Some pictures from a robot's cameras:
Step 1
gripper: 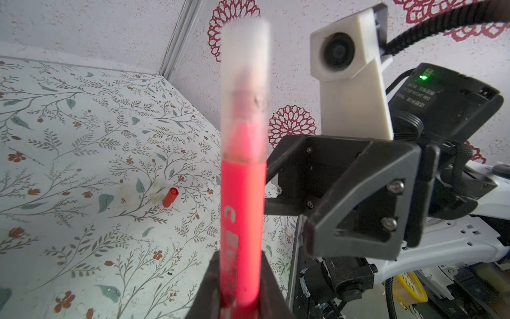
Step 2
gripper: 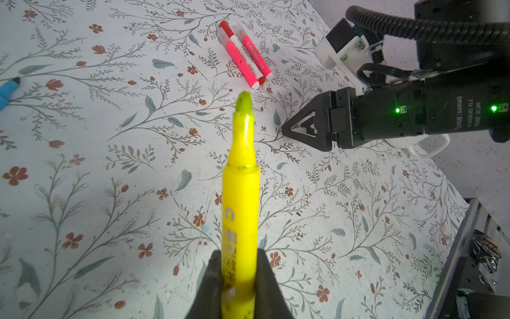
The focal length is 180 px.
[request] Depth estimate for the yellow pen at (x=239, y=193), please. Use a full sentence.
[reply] The yellow pen at (x=239, y=193) appears at a camera distance of 6.6 centimeters.
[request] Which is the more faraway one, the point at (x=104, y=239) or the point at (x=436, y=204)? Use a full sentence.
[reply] Comparing the point at (x=436, y=204) and the point at (x=104, y=239), the more distant object is the point at (x=436, y=204).
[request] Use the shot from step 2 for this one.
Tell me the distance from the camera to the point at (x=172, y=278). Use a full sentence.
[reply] The scene depth at the point at (x=172, y=278) is 17.8 centimeters.
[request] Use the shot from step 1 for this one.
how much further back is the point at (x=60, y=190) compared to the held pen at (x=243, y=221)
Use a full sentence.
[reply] Behind the held pen at (x=243, y=221), at a greater camera distance, sits the point at (x=60, y=190), by 19.9 centimeters.
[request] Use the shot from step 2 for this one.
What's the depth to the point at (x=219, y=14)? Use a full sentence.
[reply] The estimated depth of the point at (x=219, y=14) from the camera is 38.1 centimeters.
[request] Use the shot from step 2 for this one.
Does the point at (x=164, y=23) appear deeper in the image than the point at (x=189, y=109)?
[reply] Yep
